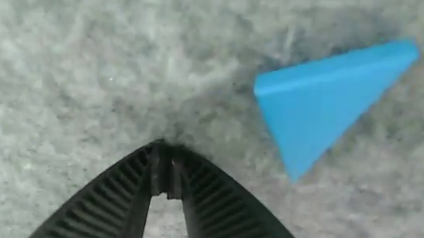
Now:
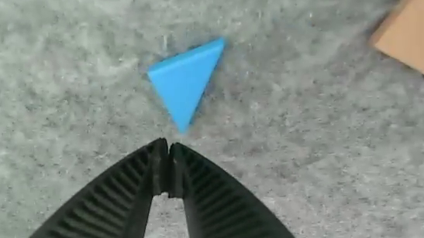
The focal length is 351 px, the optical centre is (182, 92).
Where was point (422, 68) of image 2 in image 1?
out of view
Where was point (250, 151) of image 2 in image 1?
[390, 209]
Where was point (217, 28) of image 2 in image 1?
[397, 21]
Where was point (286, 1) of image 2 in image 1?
out of view
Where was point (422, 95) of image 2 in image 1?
out of view
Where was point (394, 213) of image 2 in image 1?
out of view
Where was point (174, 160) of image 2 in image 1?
on the gripper
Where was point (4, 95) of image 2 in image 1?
[26, 96]
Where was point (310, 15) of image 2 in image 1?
out of view
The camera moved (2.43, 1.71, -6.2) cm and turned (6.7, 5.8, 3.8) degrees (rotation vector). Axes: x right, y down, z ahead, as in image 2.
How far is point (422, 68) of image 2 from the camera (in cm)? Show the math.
Match in image 1: out of view, so can't triangulate
Depth by eye ≈ 14.0 cm
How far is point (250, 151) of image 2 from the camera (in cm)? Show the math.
Match in image 1: (390, 209)
Lens distortion: small
With the camera's turn undone = (390, 209) rotated by (-6.7, -5.8, -3.8) degrees = (361, 236)
Shift in x = 361 - 250 = 111 px
Pixels from centre = 361 - 182 = 179 px
Depth = (focal length * move right - pixels from centre * move ahead) / shift = (351 * 2.43 - 179 * (-6.2)) / 111 = (852.93 - (-1109.8)) / 111 = 1962.73 / 111 = 17.7 cm
